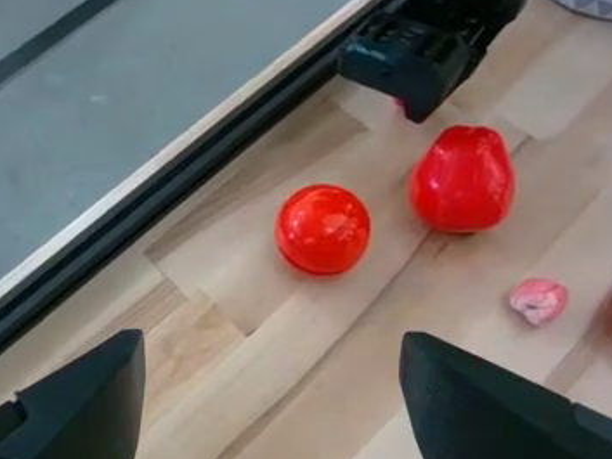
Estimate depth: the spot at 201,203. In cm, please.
The camera is 36.7 centimeters from the spot at 201,203.
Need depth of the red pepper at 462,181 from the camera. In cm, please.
It's roughly 32.8 centimeters from the lens.
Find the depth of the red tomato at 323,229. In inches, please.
Depth: 12.6 inches.
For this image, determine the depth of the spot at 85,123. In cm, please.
Depth: 142.2 centimeters.
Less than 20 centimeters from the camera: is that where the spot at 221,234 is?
Nope.
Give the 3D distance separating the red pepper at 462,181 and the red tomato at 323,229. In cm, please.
Somewhere around 8.1 centimeters.
